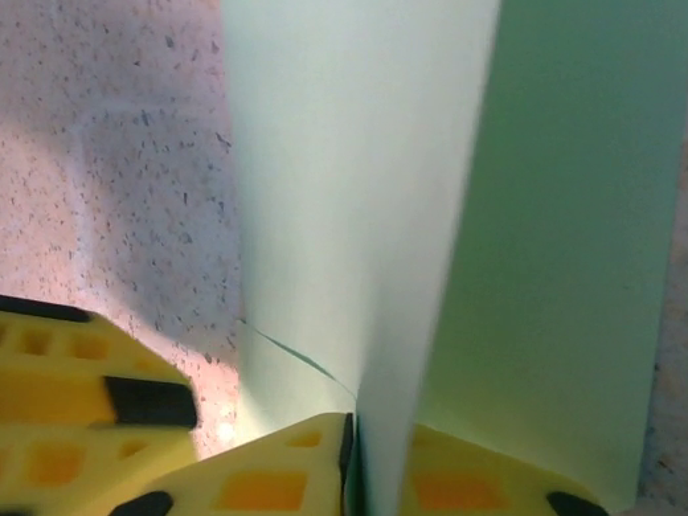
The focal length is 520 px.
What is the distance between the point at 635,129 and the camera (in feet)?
0.225

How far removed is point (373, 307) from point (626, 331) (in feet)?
0.170

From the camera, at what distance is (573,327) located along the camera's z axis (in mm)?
81

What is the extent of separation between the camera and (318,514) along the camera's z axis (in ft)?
0.191

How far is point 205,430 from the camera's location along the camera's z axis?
0.168 metres

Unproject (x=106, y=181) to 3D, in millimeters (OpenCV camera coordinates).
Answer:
(-84, -27, 182)

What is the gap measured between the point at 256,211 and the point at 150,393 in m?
0.051

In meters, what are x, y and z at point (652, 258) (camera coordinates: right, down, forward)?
(0.042, 0.000, 0.070)

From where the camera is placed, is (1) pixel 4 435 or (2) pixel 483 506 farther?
(1) pixel 4 435

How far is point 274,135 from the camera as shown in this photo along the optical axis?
0.118 meters

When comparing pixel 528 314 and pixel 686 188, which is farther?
pixel 528 314

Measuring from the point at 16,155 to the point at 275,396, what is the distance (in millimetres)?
193

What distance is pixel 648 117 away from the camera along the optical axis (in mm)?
67

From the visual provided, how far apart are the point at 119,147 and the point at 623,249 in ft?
0.503

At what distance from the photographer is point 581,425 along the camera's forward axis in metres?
0.082

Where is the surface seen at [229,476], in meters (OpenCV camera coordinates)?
(-0.015, 0.029, 0.068)

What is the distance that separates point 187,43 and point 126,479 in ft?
0.339

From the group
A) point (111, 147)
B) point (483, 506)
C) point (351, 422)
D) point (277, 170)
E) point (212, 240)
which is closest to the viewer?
point (483, 506)

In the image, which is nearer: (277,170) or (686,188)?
(686,188)

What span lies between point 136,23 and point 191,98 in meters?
0.034

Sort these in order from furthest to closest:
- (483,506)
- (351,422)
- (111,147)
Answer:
(111,147), (351,422), (483,506)

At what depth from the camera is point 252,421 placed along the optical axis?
148 mm

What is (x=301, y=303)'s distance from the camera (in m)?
0.128
